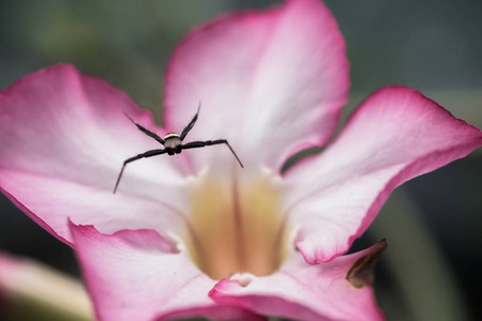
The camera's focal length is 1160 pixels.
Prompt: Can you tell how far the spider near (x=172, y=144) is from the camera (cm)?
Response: 14.7 cm

